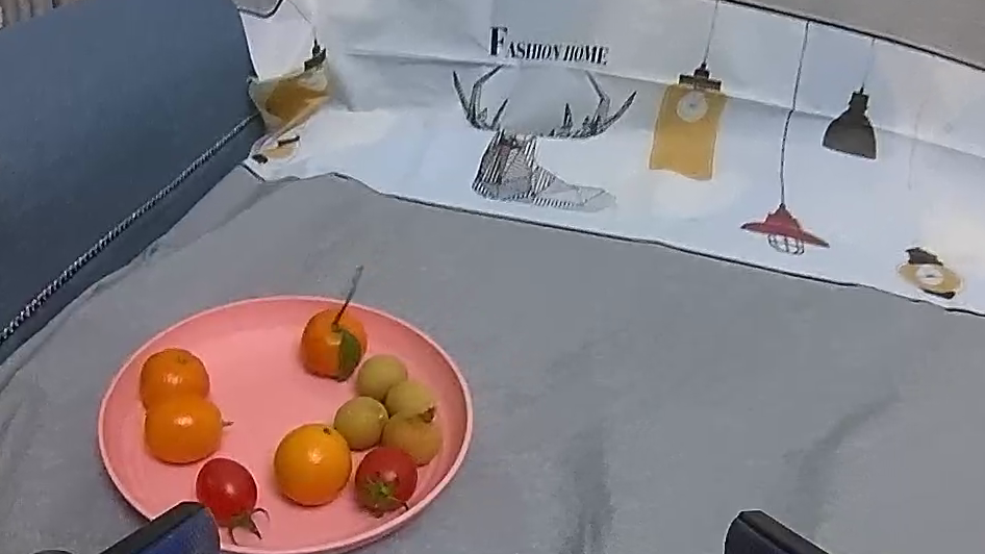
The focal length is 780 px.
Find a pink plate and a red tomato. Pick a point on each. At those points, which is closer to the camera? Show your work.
Pink plate: at (263, 391), depth ≈ 43.5 cm
Red tomato: at (385, 480), depth ≈ 36.3 cm
Depths: 36.3 < 43.5
Closer: red tomato
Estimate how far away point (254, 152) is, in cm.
69.5
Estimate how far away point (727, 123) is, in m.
0.705
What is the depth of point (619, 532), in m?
0.374
